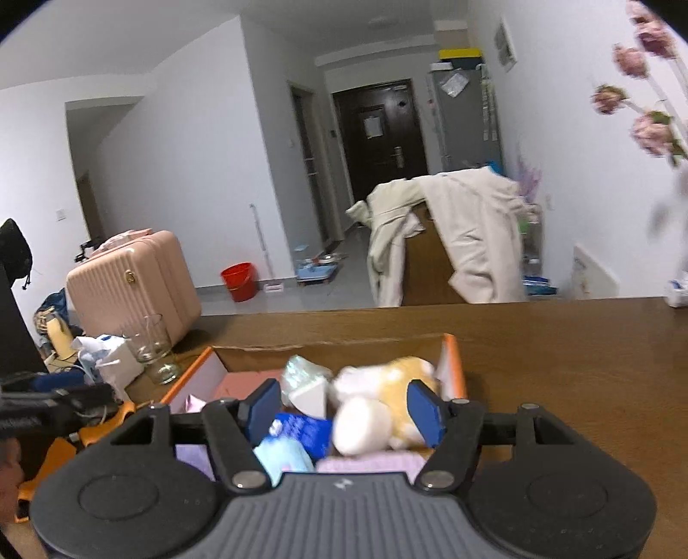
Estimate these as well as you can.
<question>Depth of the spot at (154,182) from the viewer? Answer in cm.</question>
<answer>about 275.8 cm</answer>
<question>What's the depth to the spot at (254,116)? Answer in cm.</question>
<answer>about 227.0 cm</answer>
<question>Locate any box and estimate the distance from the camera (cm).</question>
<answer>(454,366), 30.1 cm</answer>
